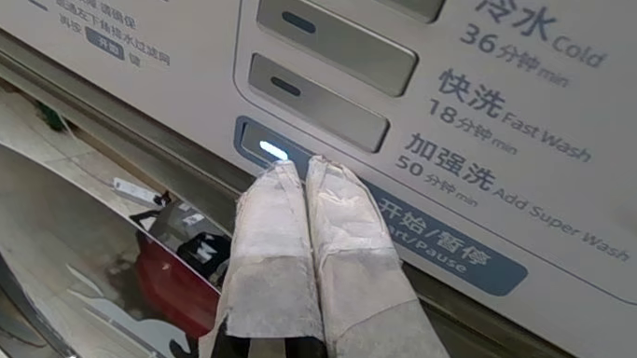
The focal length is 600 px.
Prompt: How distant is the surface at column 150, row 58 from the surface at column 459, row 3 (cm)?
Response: Approx. 6.5 cm

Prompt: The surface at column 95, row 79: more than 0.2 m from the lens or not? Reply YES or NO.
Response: NO

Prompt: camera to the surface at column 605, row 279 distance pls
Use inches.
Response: Approx. 4.4 in

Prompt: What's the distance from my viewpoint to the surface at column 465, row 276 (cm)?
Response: Approx. 12.6 cm

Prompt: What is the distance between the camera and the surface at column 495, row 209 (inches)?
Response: Approx. 4.5 in

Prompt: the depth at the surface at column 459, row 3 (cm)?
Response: Approx. 9.4 cm

